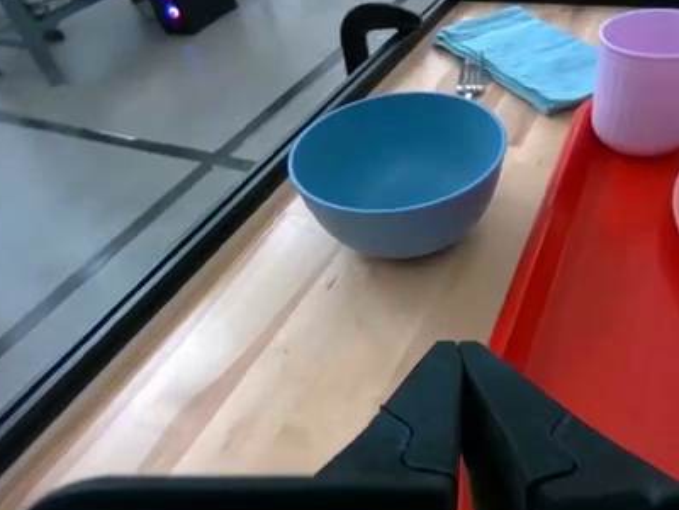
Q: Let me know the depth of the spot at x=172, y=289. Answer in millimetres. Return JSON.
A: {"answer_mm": 424}
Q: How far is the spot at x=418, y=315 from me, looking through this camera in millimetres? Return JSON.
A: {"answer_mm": 361}
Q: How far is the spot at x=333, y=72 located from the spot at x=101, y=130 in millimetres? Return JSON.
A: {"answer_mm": 1183}
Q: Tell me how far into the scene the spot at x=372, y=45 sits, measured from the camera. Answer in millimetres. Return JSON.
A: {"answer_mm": 704}
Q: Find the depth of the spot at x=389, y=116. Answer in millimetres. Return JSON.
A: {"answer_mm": 446}
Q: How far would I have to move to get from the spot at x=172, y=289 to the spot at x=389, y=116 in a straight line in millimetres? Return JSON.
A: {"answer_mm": 214}
